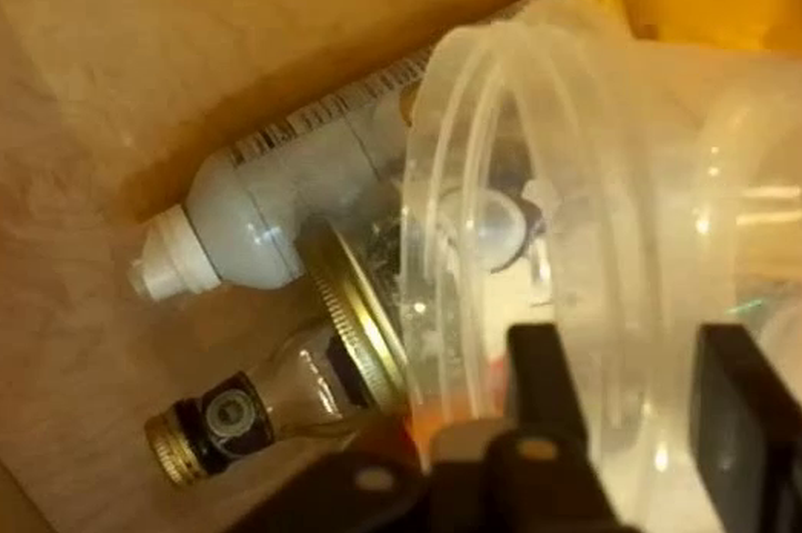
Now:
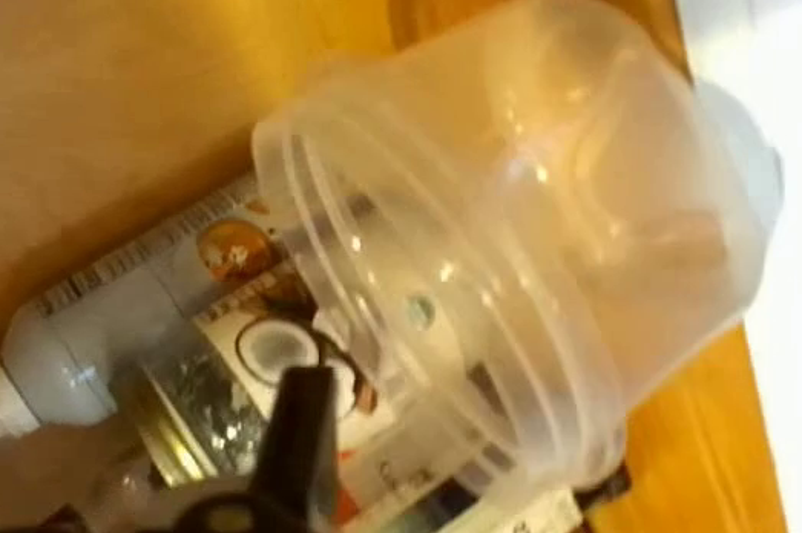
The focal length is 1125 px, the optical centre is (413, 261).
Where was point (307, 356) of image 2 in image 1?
[514, 228]
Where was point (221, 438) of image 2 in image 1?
[410, 311]
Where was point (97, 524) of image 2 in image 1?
[271, 397]
